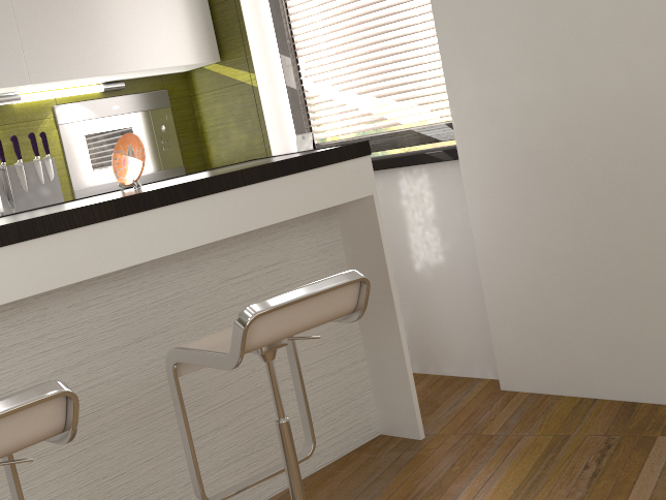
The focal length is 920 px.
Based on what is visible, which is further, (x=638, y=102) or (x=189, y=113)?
(x=189, y=113)

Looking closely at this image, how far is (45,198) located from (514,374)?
2237 millimetres

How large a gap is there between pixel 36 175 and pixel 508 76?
2.17 meters

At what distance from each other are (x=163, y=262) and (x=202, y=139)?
2.17m

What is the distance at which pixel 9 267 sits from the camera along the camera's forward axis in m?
2.36

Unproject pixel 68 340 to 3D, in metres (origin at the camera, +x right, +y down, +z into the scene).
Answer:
(-0.77, 0.26, 2.68)

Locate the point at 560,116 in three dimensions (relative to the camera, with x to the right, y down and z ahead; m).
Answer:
(0.82, -0.49, 3.30)

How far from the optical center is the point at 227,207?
285 centimetres

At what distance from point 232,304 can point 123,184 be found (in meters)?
0.57

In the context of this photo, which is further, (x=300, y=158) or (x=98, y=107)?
(x=98, y=107)

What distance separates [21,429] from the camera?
5.70 ft

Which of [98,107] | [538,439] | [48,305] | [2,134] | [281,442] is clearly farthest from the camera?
[98,107]

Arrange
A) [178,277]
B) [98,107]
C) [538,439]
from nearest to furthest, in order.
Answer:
[178,277]
[538,439]
[98,107]

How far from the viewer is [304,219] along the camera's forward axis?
132 inches

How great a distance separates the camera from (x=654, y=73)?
3018mm

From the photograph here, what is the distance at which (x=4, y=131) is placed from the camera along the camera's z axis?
4243 millimetres

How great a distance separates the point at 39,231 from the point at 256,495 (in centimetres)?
126

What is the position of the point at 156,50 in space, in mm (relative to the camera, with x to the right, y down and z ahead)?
(-855, -968, 4433)

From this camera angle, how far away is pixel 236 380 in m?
3.10

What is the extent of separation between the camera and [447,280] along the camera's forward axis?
4013mm

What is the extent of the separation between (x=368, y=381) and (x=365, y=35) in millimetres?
1677

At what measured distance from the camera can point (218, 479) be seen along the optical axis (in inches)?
120

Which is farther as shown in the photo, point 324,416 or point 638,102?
point 324,416
